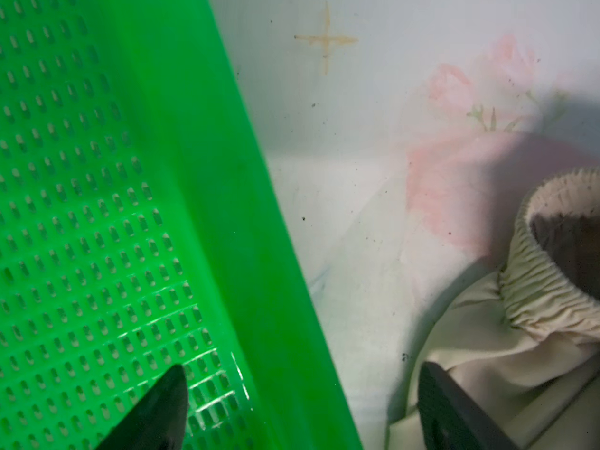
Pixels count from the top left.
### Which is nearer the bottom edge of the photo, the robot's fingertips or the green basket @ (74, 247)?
the robot's fingertips

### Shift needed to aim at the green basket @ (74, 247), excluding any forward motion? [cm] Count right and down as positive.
-9.8, -0.4

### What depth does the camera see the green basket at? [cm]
14.0

